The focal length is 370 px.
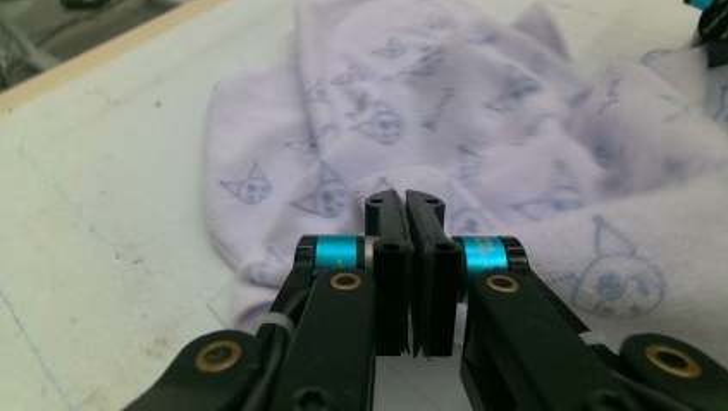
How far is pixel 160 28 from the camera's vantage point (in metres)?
0.369

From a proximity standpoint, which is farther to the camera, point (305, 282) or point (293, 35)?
point (293, 35)

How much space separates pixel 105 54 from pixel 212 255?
0.867ft

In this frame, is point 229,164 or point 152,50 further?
point 152,50

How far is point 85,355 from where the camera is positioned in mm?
185

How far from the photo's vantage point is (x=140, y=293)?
203 mm

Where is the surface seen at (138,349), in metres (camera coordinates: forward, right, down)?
(0.186, -0.112, 0.072)

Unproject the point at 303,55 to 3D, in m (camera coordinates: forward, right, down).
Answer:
(0.317, -0.051, -0.127)

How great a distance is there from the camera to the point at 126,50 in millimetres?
347

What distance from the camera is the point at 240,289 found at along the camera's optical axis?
195 mm

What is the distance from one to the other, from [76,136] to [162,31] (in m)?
0.146

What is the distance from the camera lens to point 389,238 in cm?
8.7

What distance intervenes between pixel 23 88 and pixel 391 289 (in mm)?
402

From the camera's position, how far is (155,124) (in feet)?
0.930

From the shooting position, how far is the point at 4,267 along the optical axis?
0.217m

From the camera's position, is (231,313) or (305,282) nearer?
(305,282)

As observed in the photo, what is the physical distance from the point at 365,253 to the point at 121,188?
23.0 centimetres

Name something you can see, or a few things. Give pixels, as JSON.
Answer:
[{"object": "towel", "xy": [518, 128]}]
